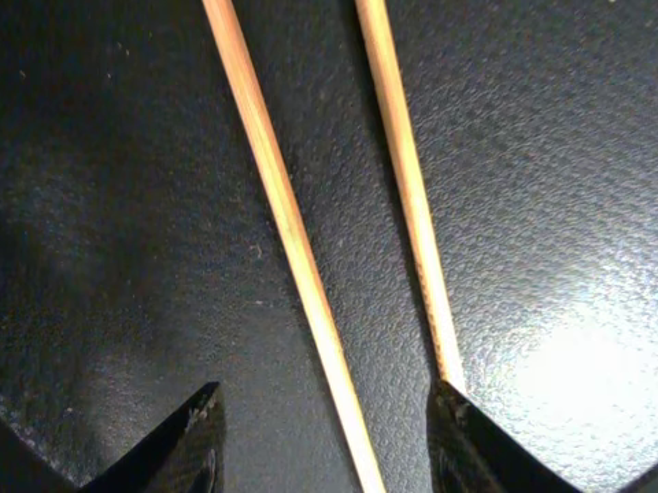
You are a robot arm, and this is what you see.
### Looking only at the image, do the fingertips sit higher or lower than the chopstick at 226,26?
In the image, the fingertips appear lower than the chopstick at 226,26.

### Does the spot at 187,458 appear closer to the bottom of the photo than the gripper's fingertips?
Yes.

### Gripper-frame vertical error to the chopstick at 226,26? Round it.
It's 7 cm up in the gripper's frame.

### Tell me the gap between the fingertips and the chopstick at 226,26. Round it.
Distance is 10 cm.

